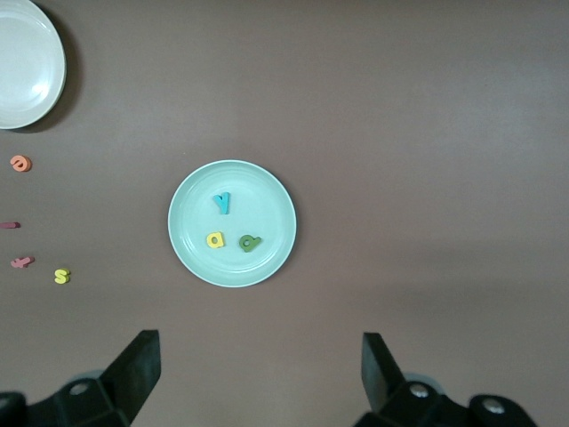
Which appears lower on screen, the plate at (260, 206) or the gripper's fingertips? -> The gripper's fingertips are lower in the photo.
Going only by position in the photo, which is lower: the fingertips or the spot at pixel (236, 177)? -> The fingertips are lower in the photo.
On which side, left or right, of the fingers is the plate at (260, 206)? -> Left, I think.
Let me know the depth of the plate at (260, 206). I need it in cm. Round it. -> Somewhere near 55 centimeters.
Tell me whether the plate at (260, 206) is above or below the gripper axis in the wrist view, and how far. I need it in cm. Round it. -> 3 centimeters up in the wrist view.
